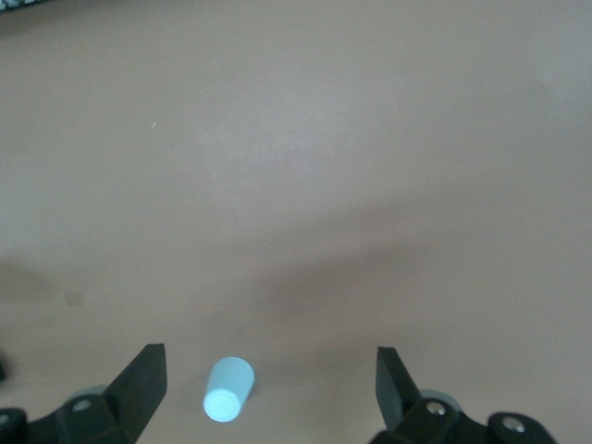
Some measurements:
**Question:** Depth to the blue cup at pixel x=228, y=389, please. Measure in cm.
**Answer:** About 54 centimetres from the camera.

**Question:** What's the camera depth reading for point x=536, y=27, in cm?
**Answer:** That's 53 centimetres.

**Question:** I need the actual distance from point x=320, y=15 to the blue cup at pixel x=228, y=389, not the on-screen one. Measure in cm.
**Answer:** Estimated: 58 centimetres.

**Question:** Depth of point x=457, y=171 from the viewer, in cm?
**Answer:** Depth: 56 centimetres.

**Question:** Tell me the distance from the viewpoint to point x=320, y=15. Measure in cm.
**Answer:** Maybe 54 centimetres.

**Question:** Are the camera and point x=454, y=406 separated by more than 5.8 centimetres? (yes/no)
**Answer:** yes

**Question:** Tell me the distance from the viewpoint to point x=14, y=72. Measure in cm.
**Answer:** Point x=14, y=72 sits about 56 centimetres away.

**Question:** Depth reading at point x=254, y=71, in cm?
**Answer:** Point x=254, y=71 sits about 55 centimetres away.

